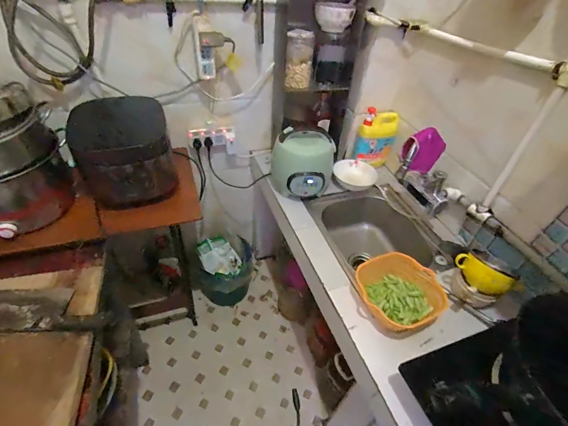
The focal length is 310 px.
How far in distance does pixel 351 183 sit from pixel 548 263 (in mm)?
646

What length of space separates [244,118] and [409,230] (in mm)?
757

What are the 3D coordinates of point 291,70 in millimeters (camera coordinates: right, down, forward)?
(26, -467, 1039)

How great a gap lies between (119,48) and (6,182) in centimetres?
50.5

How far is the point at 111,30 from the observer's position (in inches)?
36.70

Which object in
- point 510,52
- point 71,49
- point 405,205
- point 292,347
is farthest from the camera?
point 292,347

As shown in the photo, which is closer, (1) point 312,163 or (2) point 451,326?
(2) point 451,326

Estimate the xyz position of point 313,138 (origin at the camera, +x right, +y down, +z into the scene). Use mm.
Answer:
(102, -248, 1051)

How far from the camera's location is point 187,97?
1115mm

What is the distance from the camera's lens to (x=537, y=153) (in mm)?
789

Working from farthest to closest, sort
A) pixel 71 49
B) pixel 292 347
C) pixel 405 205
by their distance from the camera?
pixel 292 347
pixel 405 205
pixel 71 49

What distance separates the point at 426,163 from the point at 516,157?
8.67 inches

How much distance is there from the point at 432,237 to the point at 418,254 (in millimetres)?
79

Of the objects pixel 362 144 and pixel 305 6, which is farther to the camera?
pixel 362 144

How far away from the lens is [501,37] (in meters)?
0.815

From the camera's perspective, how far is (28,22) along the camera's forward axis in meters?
0.836

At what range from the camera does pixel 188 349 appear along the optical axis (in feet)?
4.394

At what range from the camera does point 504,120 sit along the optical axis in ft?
2.789

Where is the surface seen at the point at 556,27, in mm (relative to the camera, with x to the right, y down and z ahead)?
(619, -417, 713)

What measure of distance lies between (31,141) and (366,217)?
1.107 m

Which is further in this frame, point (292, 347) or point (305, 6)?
point (292, 347)

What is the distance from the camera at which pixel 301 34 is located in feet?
3.353

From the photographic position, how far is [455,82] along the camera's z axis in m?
0.974
